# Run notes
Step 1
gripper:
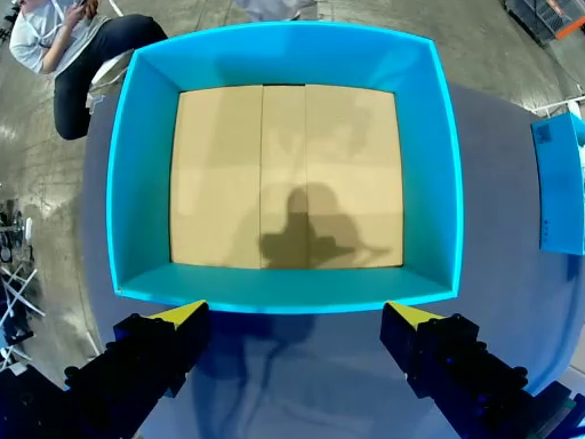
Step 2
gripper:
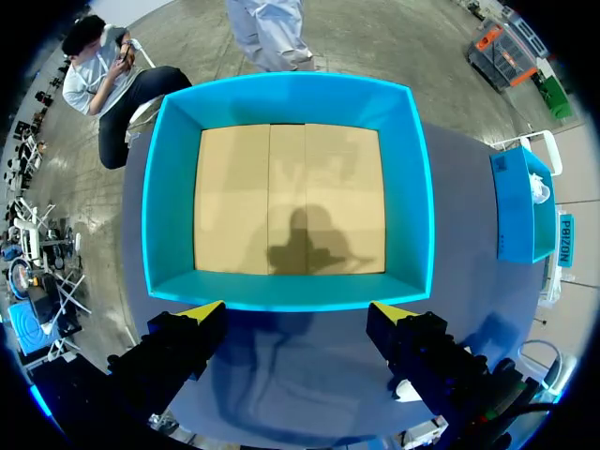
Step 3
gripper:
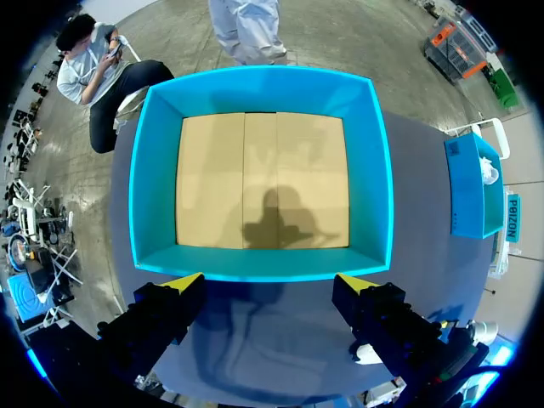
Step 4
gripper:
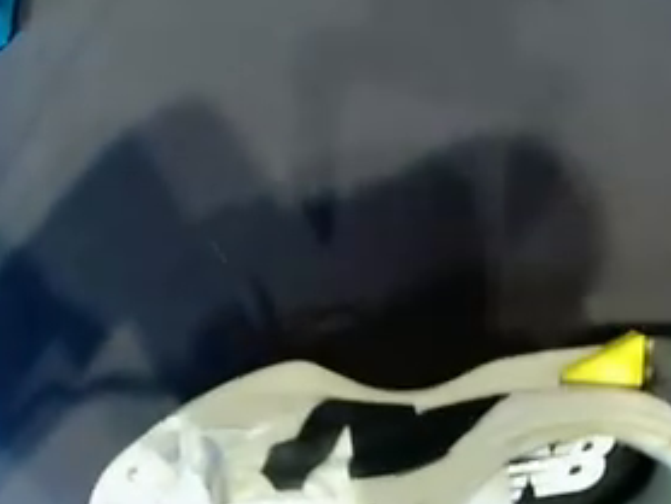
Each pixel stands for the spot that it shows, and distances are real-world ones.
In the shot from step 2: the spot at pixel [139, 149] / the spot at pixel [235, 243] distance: 35.9 cm
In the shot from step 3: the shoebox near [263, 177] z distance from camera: 34.0 cm
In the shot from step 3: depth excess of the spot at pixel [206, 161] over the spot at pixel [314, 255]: 4.6 cm
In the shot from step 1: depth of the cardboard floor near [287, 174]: 33.8 cm
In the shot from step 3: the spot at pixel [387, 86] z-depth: 112.9 cm
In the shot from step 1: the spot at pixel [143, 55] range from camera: 21.2 cm
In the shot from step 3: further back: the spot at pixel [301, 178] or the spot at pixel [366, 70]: the spot at pixel [366, 70]
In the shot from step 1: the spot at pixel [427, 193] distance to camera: 26.3 cm
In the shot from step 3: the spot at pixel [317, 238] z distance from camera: 34.0 cm
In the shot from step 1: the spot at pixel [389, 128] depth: 33.2 cm
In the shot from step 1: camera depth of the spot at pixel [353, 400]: 34.9 cm
